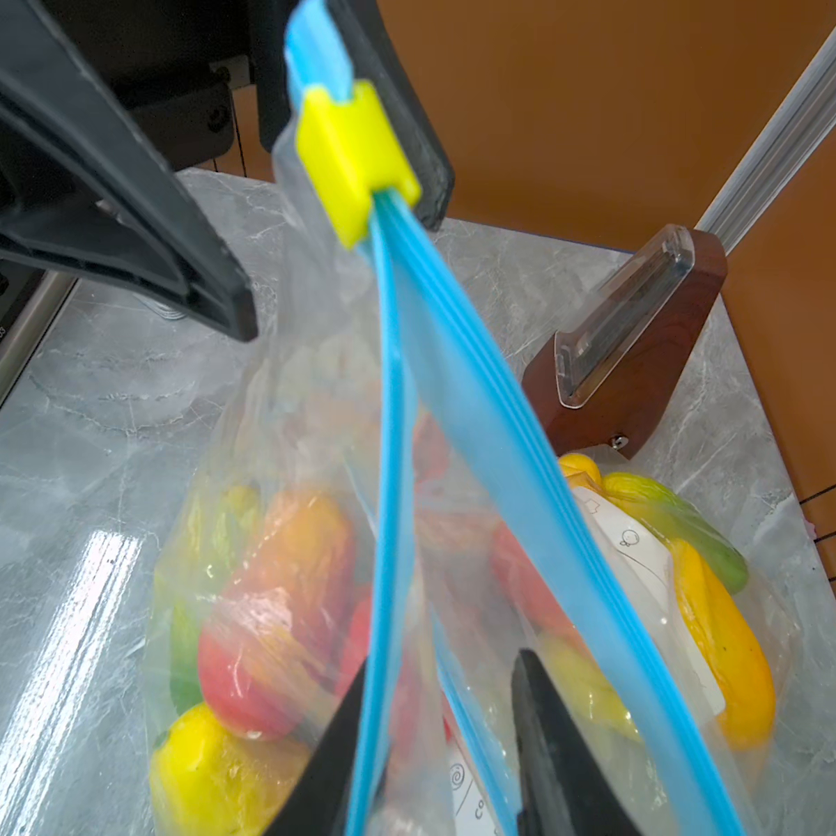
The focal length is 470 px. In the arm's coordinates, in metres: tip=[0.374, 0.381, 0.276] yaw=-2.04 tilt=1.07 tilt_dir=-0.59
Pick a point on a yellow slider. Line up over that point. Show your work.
Yellow slider: pixel (354, 162)
Going straight down, the gripper lands at: (368, 723)
Gap right in the image ≈ -0.030 m
Gap up in the image ≈ 0.059 m
Image right, in the arm's axes = (cos(yaw), sin(yaw)) = (cos(-2.04), sin(-2.04)) = (-0.452, -0.892)
Image up, in the arm's axes = (-sin(yaw), cos(yaw)) = (0.892, -0.452)
Move = gap right × image right + gap up × image up = -0.030 × (-0.452, -0.892) + 0.059 × (0.892, -0.452) = (0.066, 0.000) m
Goal = tip + move = (0.374, 0.381) + (0.066, 0.000) = (0.440, 0.381) m
Distance to move = √(0.066² + 0.000²) = 0.066 m
Lined up before the move (within 0.02 m)? 0.066 ≥ 0.02, so no
